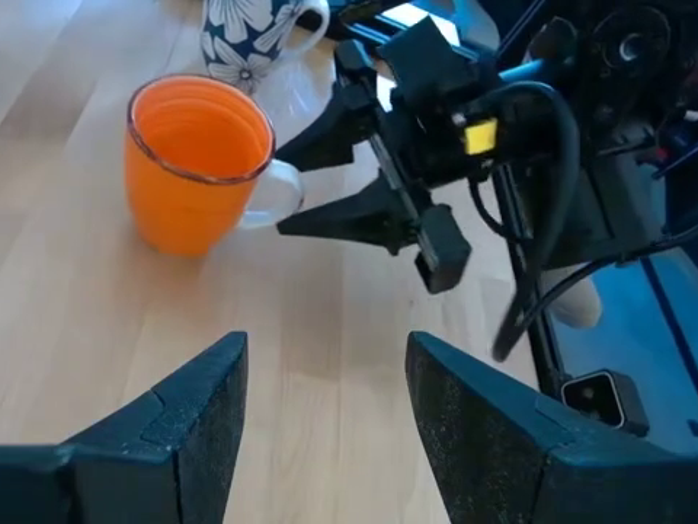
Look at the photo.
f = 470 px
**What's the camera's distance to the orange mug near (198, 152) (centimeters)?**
It's 32.0 cm away.

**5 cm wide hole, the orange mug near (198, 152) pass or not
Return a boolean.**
false

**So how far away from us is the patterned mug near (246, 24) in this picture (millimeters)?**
Approximately 403 mm.

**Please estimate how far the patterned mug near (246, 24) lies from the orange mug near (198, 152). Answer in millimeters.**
About 157 mm apart.

